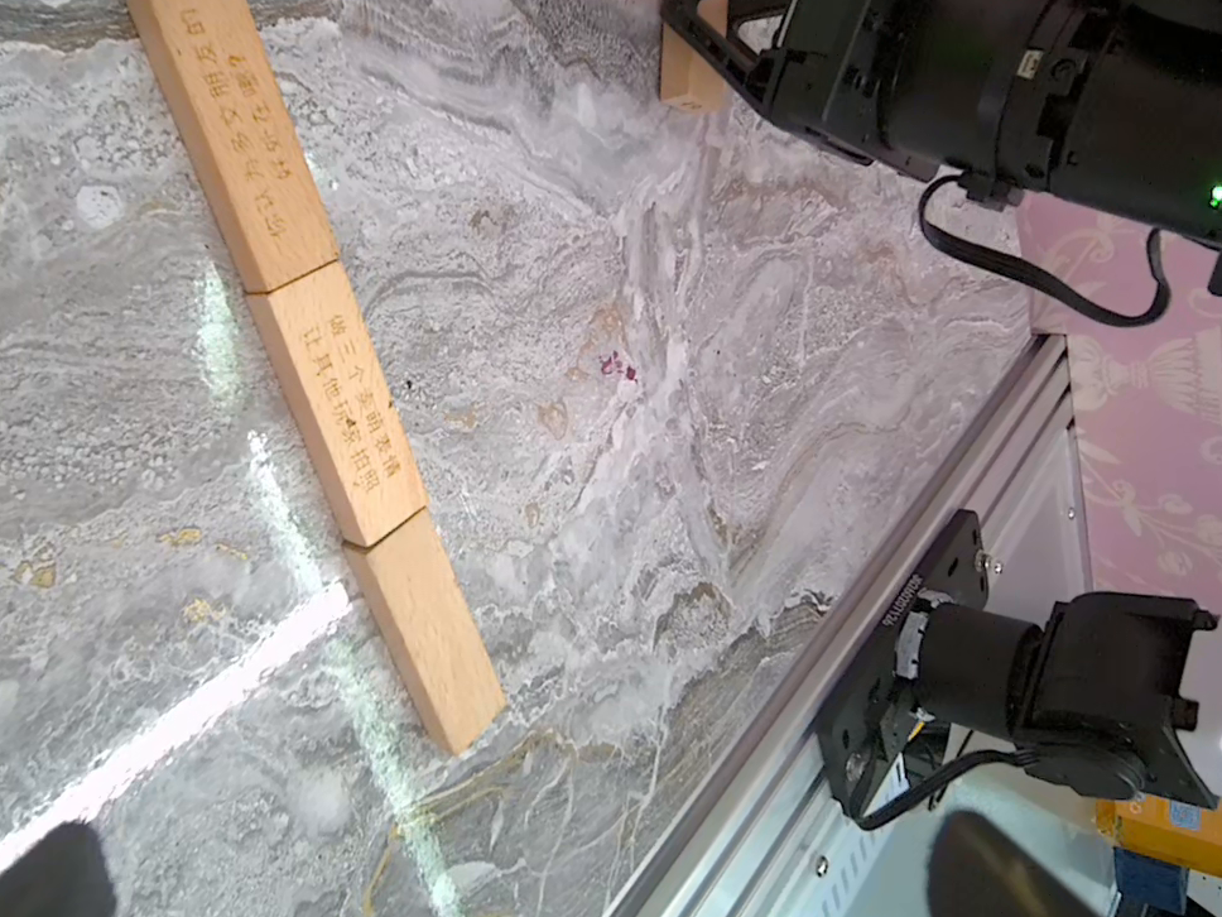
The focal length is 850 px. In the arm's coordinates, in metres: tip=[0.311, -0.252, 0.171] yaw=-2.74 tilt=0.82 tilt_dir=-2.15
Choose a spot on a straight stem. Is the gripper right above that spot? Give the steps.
Straight stem: pixel (314, 364)
Spot straight below the gripper: (104, 565)
Error right in the picture ≈ 0.051 m
Error up in the picture ≈ 0.047 m
Picture right, in the arm's axes = (cos(yaw), sin(yaw)) = (cos(-2.74), sin(-2.74)) = (-0.920, -0.391)
Picture up, in the arm's axes = (-sin(yaw), cos(yaw)) = (0.391, -0.920)
Move = error right * picture right + error up * picture up = 0.051 * (-0.920, -0.391) + 0.047 * (0.391, -0.920) = (-0.029, -0.063) m
Goal = tip + move = (0.311, -0.252) + (-0.029, -0.063) = (0.282, -0.315) m
Distance to move = sqrt((-0.029)^2 + (-0.063)^2) = 0.069 m
Lined up (within 0.02 m)? 0.069 >= 0.02, so no
